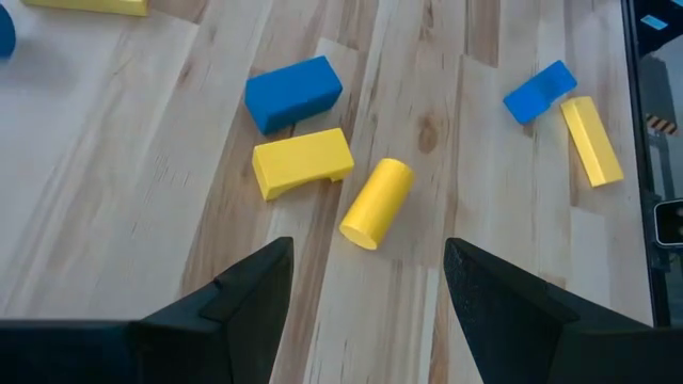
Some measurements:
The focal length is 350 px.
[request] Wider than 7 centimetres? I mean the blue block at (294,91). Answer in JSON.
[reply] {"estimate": false}
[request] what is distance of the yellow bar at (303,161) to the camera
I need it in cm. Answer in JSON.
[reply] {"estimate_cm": 22.0}
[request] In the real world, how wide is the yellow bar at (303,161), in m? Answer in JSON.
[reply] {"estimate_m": 0.030}
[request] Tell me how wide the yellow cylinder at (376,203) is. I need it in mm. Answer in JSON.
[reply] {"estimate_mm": 29}
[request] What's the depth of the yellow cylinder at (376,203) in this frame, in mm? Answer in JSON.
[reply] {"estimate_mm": 231}
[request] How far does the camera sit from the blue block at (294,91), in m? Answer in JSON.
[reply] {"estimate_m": 0.230}
